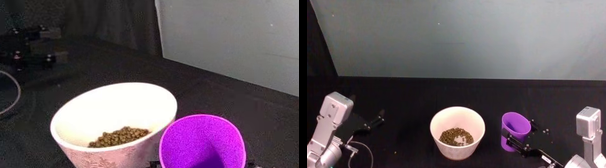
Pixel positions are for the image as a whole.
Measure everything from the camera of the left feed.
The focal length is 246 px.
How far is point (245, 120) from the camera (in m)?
0.37
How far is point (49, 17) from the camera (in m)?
0.82
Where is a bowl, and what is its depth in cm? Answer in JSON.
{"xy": [112, 121], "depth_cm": 33.0}
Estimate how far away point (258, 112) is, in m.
0.38
